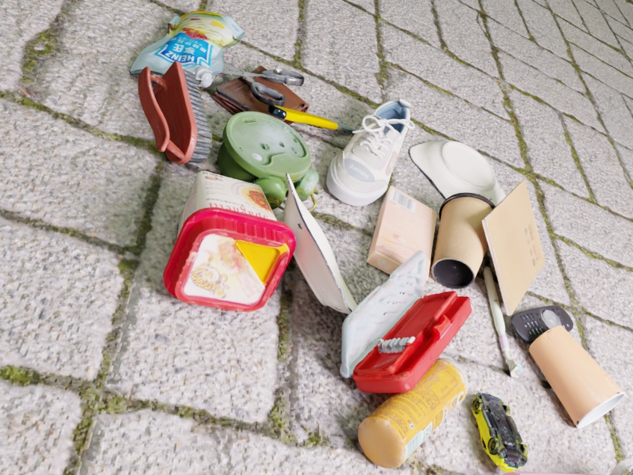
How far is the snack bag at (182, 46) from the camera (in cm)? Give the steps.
Opposite edges: (131, 72), (243, 30)
Actual size across the line of sight ≈ 16.9 cm
Size in the image = √((243 − 131)² + (72 − 30)²) = 120 px
Focal length ≈ 690 px
Depth = focal length × actual size ÷ size in the image = 690 × 16.9 ÷ 120 = 97.2 cm
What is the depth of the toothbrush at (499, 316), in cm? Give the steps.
Opposite edges: (483, 268), (517, 377)
Actual size across the line of sight ≈ 16.0 cm
Size in the image = √((517 − 483)² + (377 − 268)²) = 114 px
Depth = focal length × actual size ÷ size in the image = 690 × 16.0 ÷ 114 = 96.8 cm
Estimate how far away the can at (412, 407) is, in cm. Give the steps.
Opposite edges: (457, 367), (367, 458)
Actual size across the line of sight ≈ 13.8 cm
Size in the image = √((457 − 367)² + (458 − 367)²) = 128 px
Depth = focal length × actual size ÷ size in the image = 690 × 13.8 ÷ 128 = 74.4 cm
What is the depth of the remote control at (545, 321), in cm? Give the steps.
Opposite edges: (514, 330), (568, 314)
Actual size across the line of sight ≈ 8.2 cm
Size in the image = √((568 − 514)² + (330 − 314)²) = 56 px
Depth = focal length × actual size ÷ size in the image = 690 × 8.2 ÷ 56 = 101.0 cm
